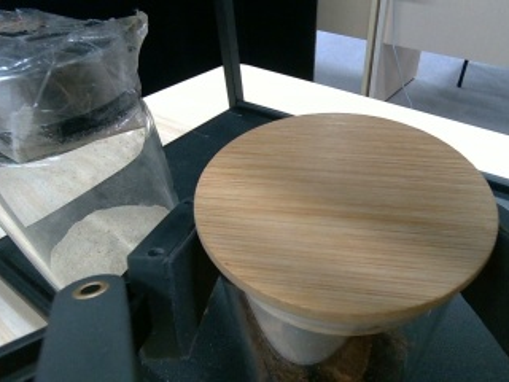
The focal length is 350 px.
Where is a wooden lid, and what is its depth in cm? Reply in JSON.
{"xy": [347, 207], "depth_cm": 7.4}
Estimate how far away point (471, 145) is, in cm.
27.8
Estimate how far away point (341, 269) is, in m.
0.063
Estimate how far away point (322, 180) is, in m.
0.081
